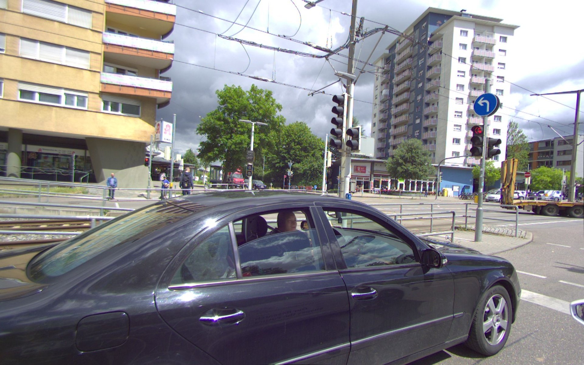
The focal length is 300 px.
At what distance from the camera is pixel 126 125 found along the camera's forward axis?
74.0 ft

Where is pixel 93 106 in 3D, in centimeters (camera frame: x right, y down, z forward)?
(-1447, -545, 2158)

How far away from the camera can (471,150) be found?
7980 millimetres

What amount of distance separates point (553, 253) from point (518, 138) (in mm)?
91161

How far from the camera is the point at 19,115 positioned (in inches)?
778

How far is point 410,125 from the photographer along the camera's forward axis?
74241mm

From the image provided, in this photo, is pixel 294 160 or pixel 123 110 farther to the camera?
pixel 294 160

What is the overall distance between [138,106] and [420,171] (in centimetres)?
4091

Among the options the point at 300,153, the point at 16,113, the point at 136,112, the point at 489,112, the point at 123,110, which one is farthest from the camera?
the point at 300,153

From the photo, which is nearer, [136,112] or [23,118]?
[23,118]

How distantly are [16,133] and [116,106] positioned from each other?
21.1 feet

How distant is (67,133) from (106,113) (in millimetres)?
4148

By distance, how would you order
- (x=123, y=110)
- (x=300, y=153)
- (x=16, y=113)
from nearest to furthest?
(x=16, y=113), (x=123, y=110), (x=300, y=153)

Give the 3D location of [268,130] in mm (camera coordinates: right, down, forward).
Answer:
(-2710, -5374, 31161)

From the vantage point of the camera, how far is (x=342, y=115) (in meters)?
7.51

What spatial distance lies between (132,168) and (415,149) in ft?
136

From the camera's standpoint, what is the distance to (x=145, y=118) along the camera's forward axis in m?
23.1

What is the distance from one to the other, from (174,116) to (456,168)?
198 ft

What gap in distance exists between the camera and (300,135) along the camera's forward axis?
6338cm

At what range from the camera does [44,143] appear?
23429mm

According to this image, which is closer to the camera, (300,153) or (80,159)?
(80,159)

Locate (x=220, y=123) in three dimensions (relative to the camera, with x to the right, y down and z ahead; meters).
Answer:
(-7.22, -5.76, 29.50)

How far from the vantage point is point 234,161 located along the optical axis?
31.4 metres
